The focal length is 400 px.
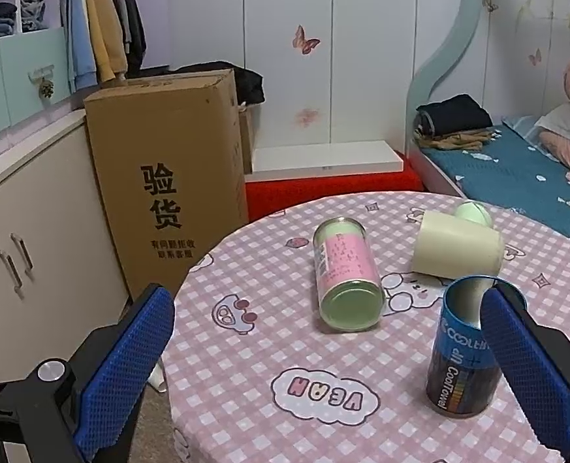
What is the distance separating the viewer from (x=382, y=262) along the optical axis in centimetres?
50.7

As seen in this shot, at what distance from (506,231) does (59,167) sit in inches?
41.48

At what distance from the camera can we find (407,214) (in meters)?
0.608

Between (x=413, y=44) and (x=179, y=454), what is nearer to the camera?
(x=179, y=454)

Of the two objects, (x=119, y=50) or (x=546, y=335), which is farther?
(x=119, y=50)

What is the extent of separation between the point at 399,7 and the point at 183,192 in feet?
4.103

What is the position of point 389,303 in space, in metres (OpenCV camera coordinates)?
(0.116, 0.083, 0.439)

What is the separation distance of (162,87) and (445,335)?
104.7 cm

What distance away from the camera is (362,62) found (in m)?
1.670

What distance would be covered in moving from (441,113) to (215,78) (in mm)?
993

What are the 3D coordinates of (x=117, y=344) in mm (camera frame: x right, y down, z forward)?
(-40, 28, 87)

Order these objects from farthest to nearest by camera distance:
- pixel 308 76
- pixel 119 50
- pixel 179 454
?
pixel 308 76 → pixel 119 50 → pixel 179 454

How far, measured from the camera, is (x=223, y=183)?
1.183m

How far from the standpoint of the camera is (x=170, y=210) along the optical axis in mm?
1221

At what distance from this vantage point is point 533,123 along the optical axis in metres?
1.666

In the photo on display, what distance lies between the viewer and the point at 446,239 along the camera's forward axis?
428 mm

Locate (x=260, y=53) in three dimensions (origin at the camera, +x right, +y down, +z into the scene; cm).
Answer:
(-11.8, -77.6, 163.9)

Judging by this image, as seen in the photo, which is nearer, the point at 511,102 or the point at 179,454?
the point at 179,454

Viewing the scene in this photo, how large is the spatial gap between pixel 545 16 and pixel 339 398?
6.970 feet

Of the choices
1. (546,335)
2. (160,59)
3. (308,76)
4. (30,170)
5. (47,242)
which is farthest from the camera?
(308,76)

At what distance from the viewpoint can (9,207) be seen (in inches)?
29.21

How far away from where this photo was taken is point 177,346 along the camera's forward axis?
40.0 cm

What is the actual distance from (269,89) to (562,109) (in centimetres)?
133.7
